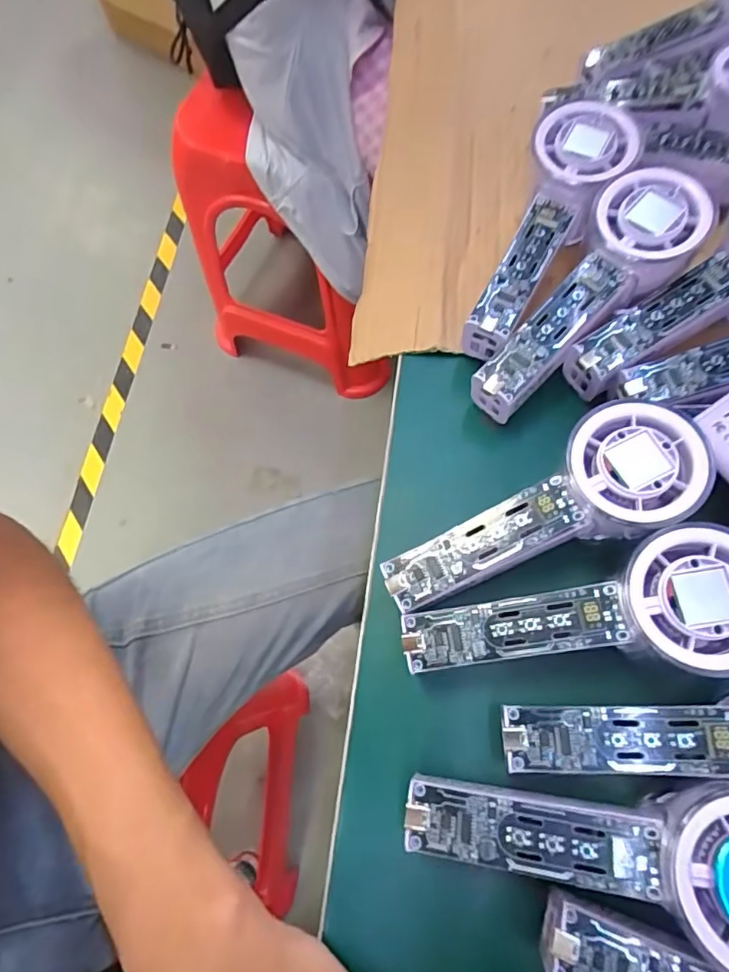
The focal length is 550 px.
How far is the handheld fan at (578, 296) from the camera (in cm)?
28.7
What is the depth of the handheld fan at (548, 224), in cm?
30.4
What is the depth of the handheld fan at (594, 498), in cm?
25.0
